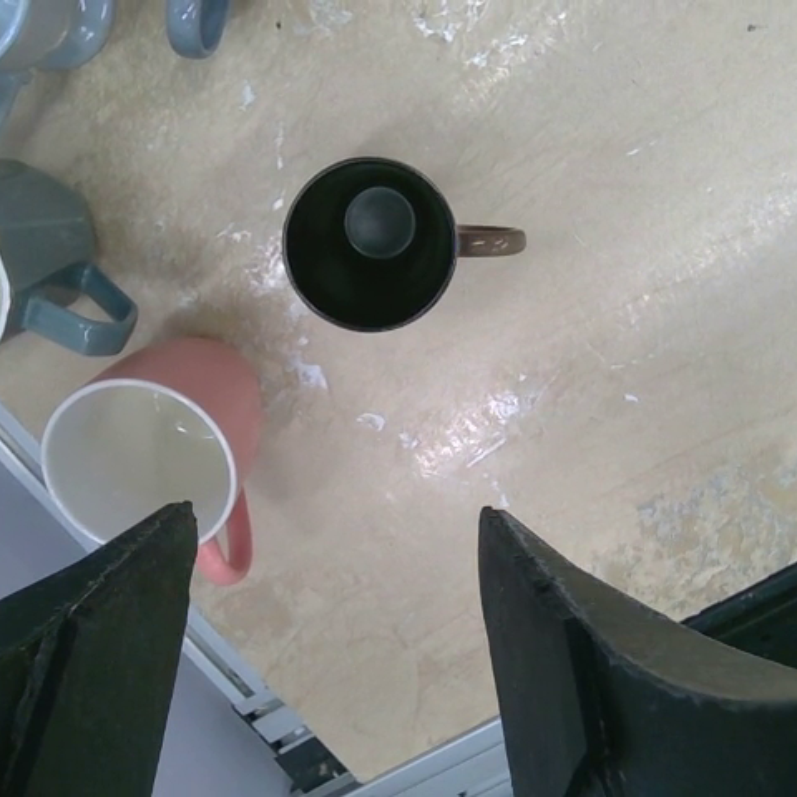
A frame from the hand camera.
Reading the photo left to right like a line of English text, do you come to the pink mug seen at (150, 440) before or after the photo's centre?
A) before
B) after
A)
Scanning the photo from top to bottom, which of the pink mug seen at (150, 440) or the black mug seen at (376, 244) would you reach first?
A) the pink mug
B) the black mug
B)
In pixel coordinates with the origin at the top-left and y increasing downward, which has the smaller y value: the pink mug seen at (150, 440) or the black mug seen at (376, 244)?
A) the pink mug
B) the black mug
B)
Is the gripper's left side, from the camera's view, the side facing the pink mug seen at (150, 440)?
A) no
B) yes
B)
